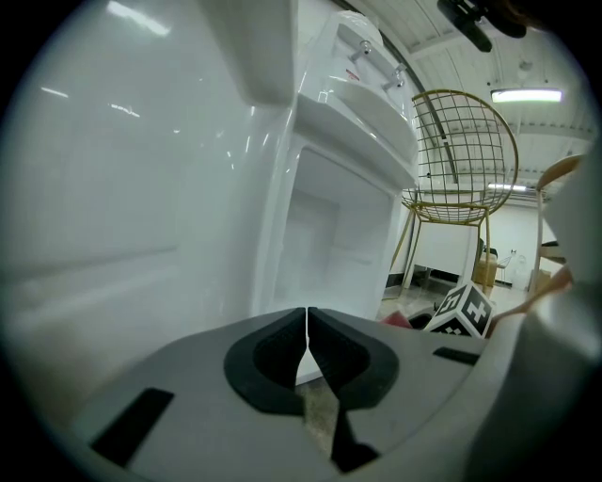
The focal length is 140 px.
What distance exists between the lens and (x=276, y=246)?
0.542 ft

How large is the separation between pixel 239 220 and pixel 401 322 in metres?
0.342

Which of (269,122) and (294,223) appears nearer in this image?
(269,122)

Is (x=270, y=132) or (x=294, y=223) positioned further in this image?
(x=294, y=223)

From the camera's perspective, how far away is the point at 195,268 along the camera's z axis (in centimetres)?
8.9

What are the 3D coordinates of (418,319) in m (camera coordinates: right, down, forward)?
(0.244, 0.169, 0.225)

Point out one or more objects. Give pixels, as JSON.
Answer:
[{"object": "door", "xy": [121, 188]}]

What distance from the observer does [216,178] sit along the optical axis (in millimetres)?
90

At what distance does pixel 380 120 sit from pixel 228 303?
11.09 inches

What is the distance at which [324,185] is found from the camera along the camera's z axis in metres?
0.307

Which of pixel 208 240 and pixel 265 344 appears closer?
pixel 265 344

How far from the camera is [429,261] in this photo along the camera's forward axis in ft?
2.628

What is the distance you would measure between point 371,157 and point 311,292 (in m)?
0.363

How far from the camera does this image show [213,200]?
0.092 metres

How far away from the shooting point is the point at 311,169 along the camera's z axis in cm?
24.2

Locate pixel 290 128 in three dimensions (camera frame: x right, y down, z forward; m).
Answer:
(-0.013, -0.117, 0.127)

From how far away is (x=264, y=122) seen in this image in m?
0.104

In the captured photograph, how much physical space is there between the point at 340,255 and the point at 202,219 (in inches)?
13.76
